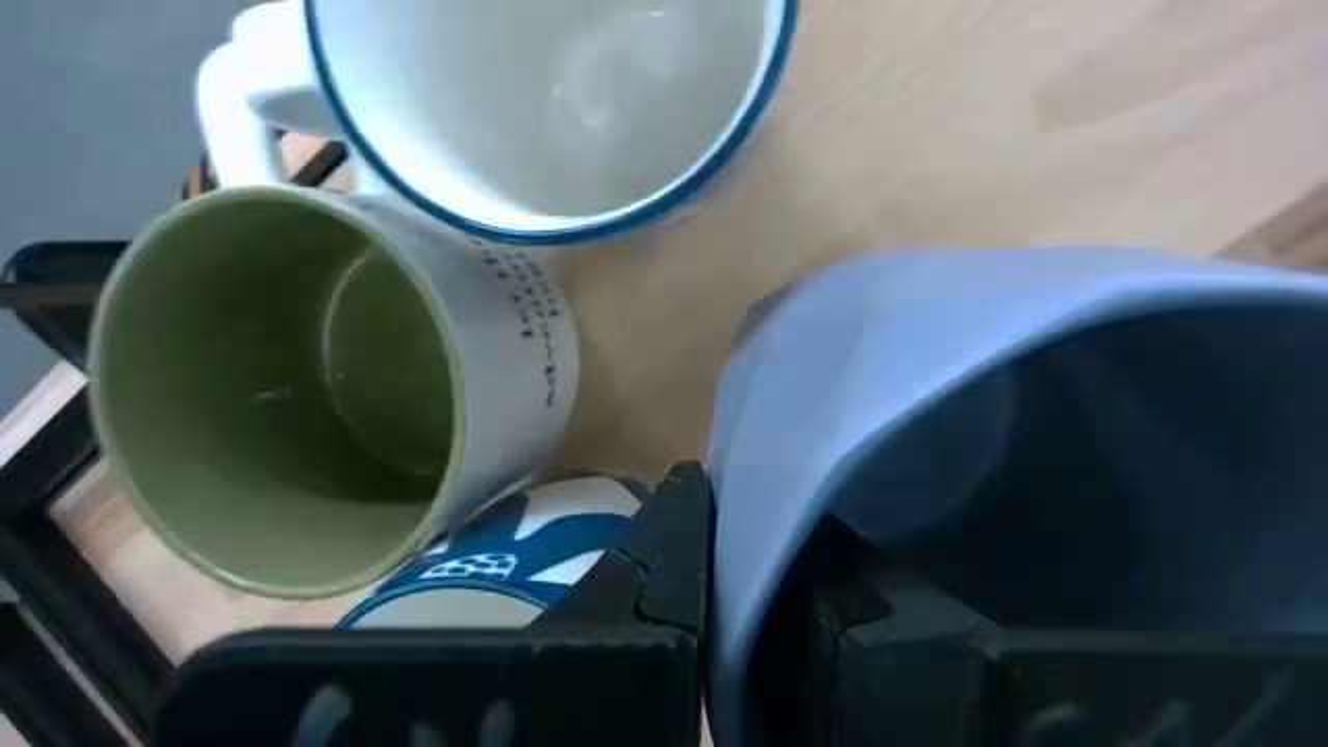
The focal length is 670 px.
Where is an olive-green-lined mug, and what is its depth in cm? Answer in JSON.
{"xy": [335, 349], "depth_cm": 22.6}
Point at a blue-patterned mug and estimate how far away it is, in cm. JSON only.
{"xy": [501, 569], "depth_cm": 13.5}
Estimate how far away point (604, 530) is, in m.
0.163
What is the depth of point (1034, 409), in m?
0.141
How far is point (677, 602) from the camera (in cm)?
6.3
